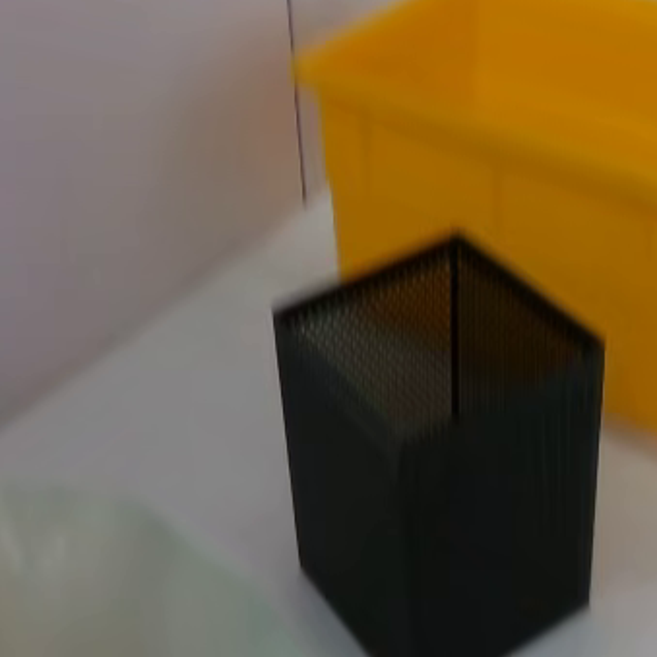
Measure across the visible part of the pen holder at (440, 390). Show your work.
Real span ≈ 10.1 cm
Opposite edges: (291, 467), (597, 434)
Span in the image = √((597 - 291)² + (467 - 434)²) = 308 px
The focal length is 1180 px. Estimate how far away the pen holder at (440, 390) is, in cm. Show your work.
Distance = focal length · real span / span in the image = 1180 · 10.1 / 308 = 38.7 cm
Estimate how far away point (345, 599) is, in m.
0.387
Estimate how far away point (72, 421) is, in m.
0.487
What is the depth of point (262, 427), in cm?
47.9
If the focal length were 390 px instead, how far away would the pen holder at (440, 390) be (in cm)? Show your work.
Distance = focal length · real span / span in the image = 390 · 10.1 / 308 = 12.8 cm
